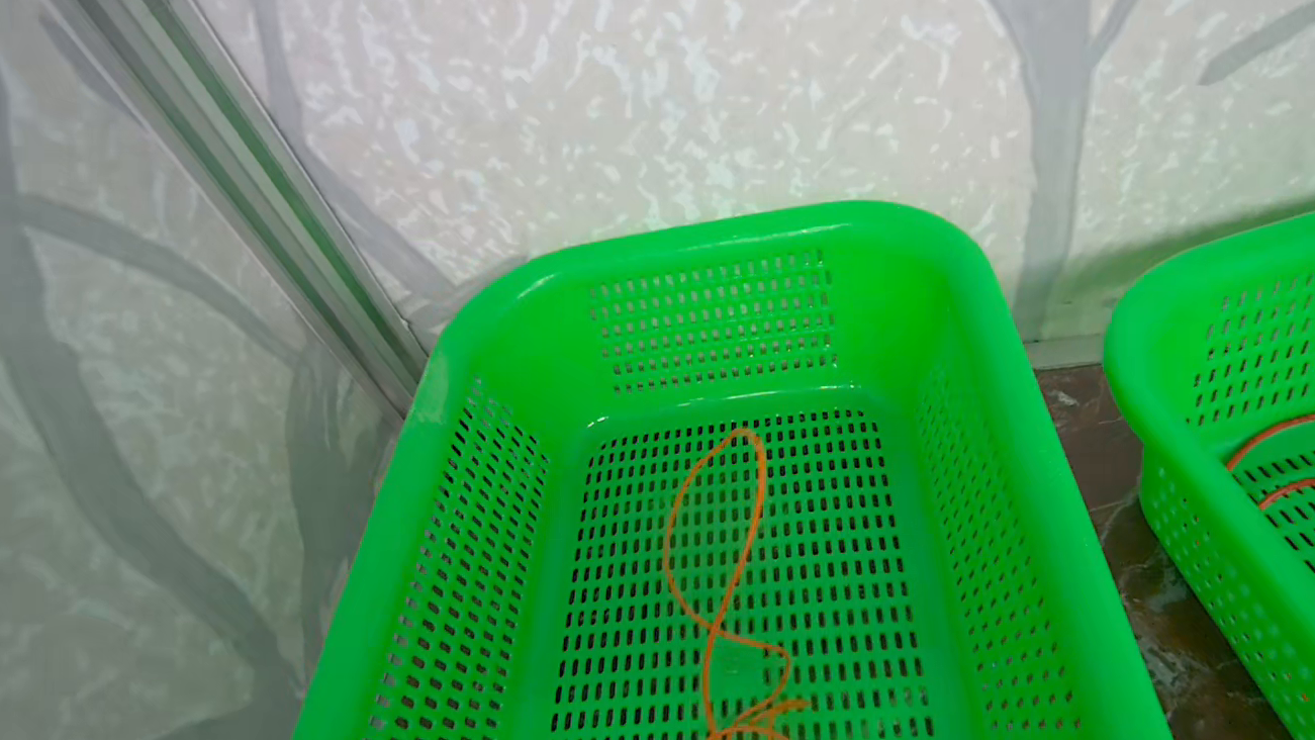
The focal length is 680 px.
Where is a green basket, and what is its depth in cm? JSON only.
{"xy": [821, 325], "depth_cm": 37.5}
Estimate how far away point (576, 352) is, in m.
0.385
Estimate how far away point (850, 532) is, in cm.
33.9
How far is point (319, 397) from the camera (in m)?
0.386
